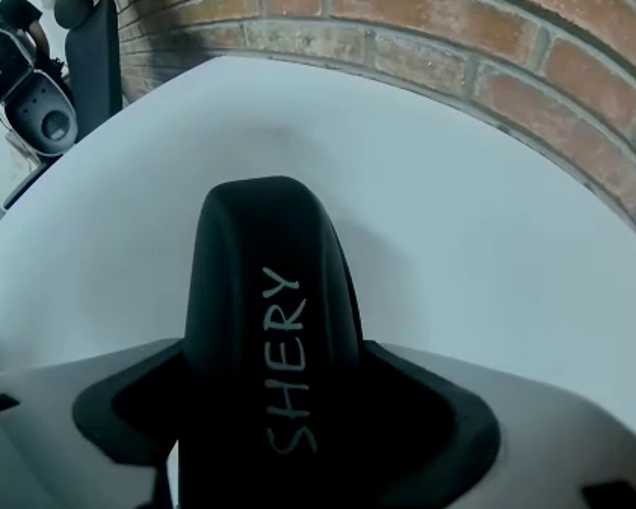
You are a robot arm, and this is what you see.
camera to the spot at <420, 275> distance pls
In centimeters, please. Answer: 15.0cm
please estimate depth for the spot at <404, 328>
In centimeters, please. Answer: 13.6cm
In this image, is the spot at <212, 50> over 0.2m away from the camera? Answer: Yes
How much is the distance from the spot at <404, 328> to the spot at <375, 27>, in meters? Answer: 0.317m
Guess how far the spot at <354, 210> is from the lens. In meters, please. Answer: 0.172m
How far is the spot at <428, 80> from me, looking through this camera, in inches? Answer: 8.7in
